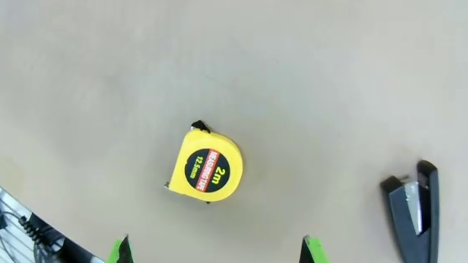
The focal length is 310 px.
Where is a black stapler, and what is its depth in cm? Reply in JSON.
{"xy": [415, 215], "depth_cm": 23.9}
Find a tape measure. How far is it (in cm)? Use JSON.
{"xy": [206, 169], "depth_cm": 25.7}
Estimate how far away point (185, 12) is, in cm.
25.4
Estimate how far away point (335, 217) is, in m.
0.275
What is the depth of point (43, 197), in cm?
31.3
